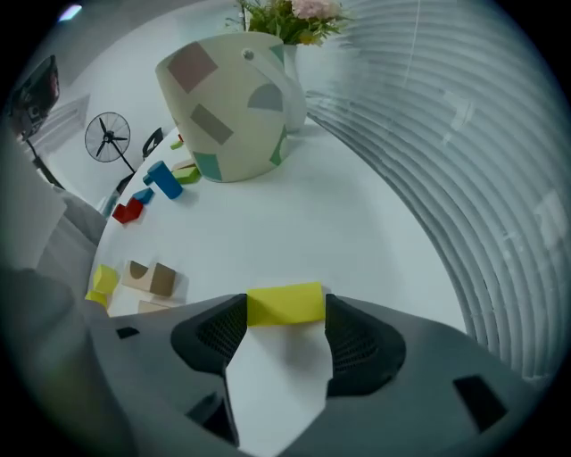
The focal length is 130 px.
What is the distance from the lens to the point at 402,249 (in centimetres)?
13.2

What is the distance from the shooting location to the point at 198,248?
144 millimetres

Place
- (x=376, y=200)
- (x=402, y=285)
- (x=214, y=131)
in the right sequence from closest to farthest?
1. (x=402, y=285)
2. (x=214, y=131)
3. (x=376, y=200)

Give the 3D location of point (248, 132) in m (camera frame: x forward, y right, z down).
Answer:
(0.147, -0.049, -0.121)

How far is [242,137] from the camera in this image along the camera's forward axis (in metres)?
0.149

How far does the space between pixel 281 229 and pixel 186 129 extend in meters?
0.180

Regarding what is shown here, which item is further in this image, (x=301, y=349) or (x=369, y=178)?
(x=369, y=178)

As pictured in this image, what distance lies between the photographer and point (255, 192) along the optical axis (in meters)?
0.187

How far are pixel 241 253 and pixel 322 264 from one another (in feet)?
0.283

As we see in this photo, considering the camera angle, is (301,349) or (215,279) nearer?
(301,349)

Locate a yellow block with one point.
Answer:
[285, 303]

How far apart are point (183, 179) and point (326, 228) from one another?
0.253 meters

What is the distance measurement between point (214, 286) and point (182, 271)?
4.8 cm

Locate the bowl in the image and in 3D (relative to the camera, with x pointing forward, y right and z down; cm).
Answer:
(232, 106), at (11.4, -6.0, -13.5)

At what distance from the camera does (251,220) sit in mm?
162

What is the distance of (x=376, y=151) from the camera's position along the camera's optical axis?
25.0cm

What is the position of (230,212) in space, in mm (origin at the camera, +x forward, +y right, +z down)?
(170, -74, -20)

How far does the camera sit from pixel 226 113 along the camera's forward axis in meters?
0.118

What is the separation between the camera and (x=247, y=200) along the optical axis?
0.180 metres
